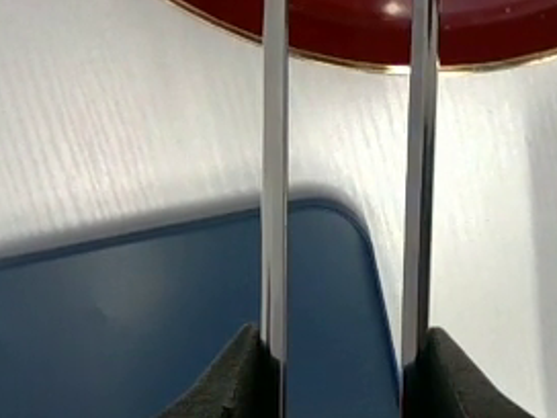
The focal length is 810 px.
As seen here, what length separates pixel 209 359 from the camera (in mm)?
327

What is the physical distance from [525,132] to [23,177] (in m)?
0.18

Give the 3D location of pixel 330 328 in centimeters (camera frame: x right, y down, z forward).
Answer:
(2.1, 4.8, 31.8)

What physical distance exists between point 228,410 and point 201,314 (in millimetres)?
221

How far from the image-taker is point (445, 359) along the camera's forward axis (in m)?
0.12

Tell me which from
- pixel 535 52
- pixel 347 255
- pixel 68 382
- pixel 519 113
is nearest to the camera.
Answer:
pixel 535 52

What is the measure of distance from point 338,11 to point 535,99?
0.252 ft

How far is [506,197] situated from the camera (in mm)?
294

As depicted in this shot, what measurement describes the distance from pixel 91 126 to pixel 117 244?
45 millimetres

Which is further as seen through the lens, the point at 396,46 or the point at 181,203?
the point at 181,203

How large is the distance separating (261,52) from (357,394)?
145mm

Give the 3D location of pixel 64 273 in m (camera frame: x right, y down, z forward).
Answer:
(-0.081, 0.025, 0.316)

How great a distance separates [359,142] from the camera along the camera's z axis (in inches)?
11.42

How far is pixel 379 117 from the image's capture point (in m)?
0.29

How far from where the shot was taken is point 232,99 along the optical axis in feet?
0.94

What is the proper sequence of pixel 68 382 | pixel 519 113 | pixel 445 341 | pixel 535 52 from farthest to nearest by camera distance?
pixel 68 382 > pixel 519 113 > pixel 535 52 > pixel 445 341

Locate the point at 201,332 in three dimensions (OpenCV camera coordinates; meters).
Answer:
(-0.030, 0.049, 0.322)

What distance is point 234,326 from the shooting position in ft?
1.05

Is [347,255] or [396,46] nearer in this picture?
[396,46]

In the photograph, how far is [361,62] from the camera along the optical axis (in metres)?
0.25

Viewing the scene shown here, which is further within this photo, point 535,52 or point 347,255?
point 347,255

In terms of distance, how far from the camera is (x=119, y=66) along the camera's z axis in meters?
0.29

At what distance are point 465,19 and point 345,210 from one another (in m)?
0.08
